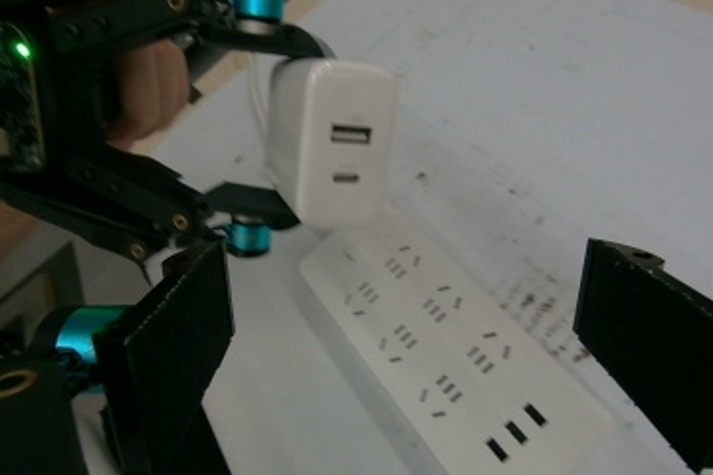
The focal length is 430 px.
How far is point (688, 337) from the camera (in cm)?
7.0
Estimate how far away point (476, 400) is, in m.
0.245
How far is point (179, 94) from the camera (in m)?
0.215
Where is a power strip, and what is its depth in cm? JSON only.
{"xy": [506, 418], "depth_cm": 23.5}
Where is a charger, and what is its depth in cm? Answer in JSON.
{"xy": [333, 94], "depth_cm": 12.3}
